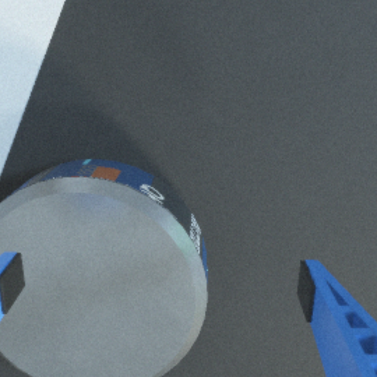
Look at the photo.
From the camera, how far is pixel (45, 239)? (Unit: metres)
That's 0.167 metres.

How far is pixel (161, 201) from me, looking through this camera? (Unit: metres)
I'd estimate 0.171 metres.

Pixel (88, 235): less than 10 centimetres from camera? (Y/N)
N

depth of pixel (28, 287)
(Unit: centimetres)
Estimated at 17.2 centimetres.

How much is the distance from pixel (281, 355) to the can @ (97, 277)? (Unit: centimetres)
The distance is about 9.5 centimetres.

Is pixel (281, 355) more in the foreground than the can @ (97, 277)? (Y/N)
N

